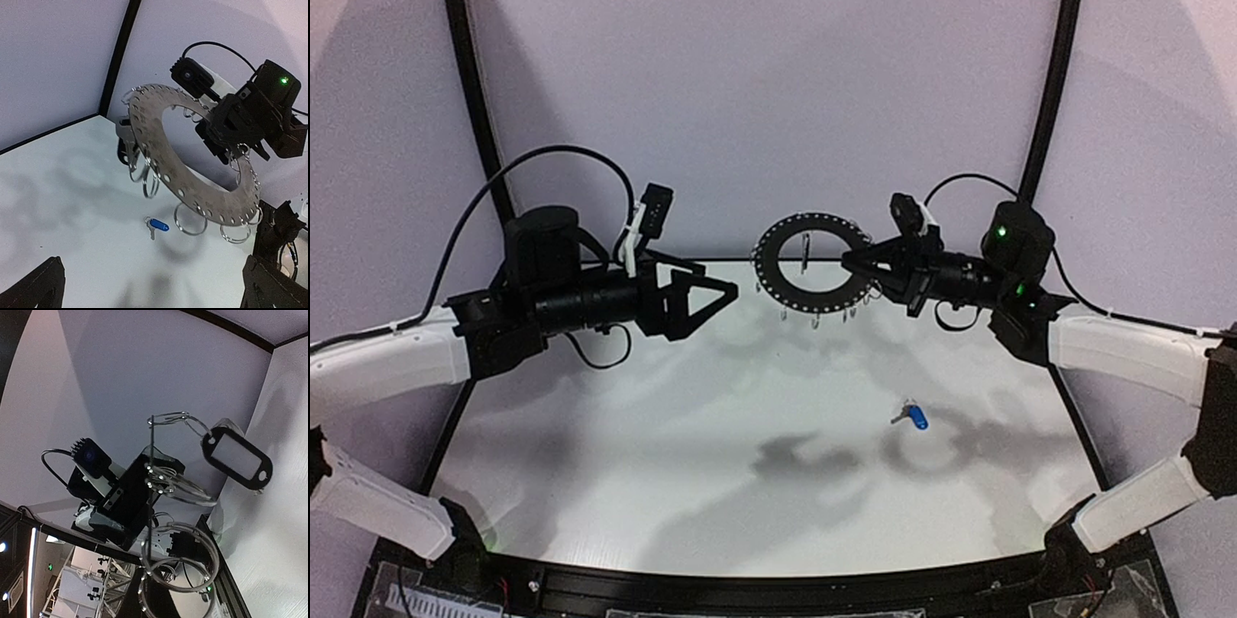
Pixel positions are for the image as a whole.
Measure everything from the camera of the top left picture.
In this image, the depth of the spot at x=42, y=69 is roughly 527 mm.
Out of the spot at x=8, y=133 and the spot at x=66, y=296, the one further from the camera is the spot at x=8, y=133.
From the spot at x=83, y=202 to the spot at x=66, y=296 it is 229 mm.
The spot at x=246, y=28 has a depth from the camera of 553 mm.
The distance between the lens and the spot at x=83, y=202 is 489 mm.
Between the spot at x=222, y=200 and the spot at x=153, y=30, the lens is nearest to the spot at x=222, y=200.
